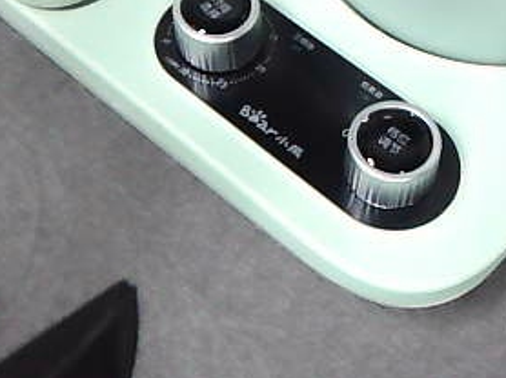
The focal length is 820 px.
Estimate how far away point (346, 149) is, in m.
0.301
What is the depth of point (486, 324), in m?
0.327
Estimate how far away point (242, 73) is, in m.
0.318
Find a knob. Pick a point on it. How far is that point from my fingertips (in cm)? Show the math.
Where the fingertips would meet: pixel (332, 306), depth: about 12.3 cm
Knob: pixel (394, 139), depth: about 28.4 cm
Forward = object depth - fingertip depth = 28.4 - 12.3 = 16.1 cm
Right of the fingertips: about 2.3 cm
Down from the fingertips: about -2.0 cm
Straight-line distance = sqrt(forward^2 + right^2 + down^2) = sqrt(16.1^2 + 2.3^2 + (-2.0)^2) = 16.4 cm
